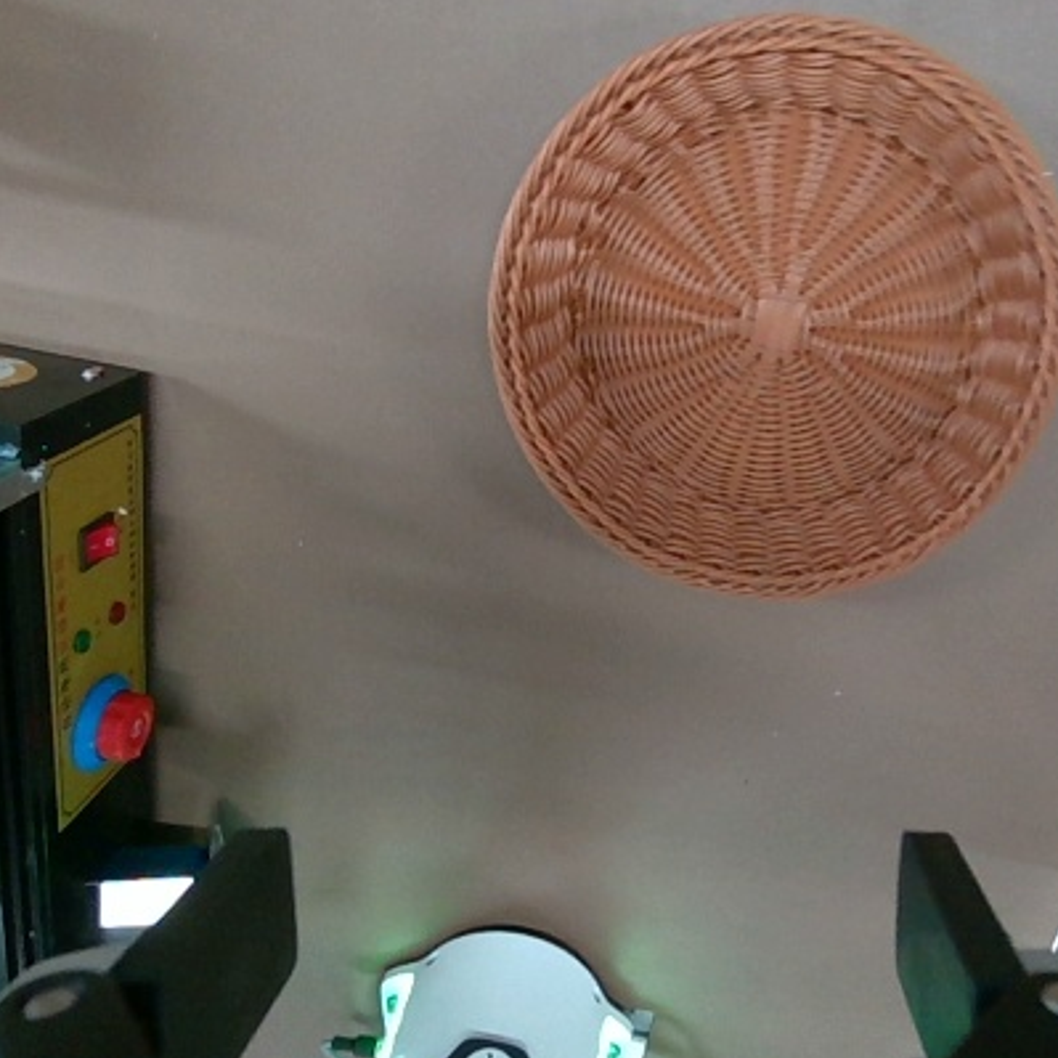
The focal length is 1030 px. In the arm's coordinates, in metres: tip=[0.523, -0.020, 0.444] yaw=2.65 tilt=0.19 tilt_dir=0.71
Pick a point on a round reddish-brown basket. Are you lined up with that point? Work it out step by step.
Round reddish-brown basket: pixel (783, 285)
Going straight down, the gripper lands at: (705, 353)
Error right in the image ≈ 0.041 m
Error up in the image ≈ 0.037 m
Image right, in the arm's axes = (cos(yaw), sin(yaw)) = (cos(2.65), sin(2.65)) = (-0.882, 0.472)
Image up, in the arm's axes = (-sin(yaw), cos(yaw)) = (-0.472, -0.882)
Move = error right × image right + error up × image up = 0.041 × (-0.882, 0.472) + 0.037 × (-0.472, -0.882) = (-0.054, -0.013) m
Goal = tip + move = (0.523, -0.020) + (-0.054, -0.013) = (0.469, -0.033) m
Length of the move = √((-0.054)² + (-0.013)²) = 0.056 m
Lined up (within 0.02 m)? 0.056 ≥ 0.02, so no
